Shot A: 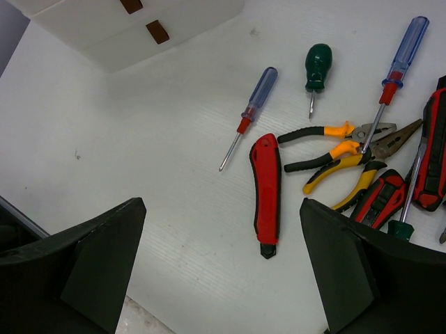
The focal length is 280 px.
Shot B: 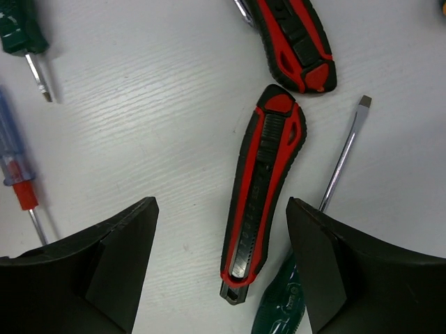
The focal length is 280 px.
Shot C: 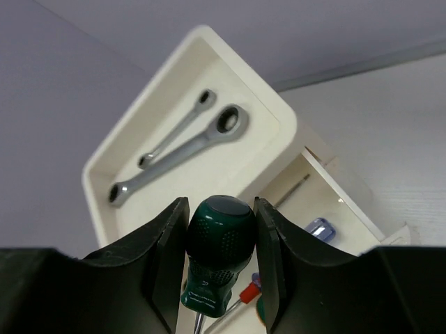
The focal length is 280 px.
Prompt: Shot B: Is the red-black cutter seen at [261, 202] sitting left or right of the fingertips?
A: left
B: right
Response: B

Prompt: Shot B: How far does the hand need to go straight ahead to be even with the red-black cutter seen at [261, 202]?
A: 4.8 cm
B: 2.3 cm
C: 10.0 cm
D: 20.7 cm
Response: B

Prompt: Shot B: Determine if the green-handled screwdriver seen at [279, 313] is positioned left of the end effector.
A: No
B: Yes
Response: A

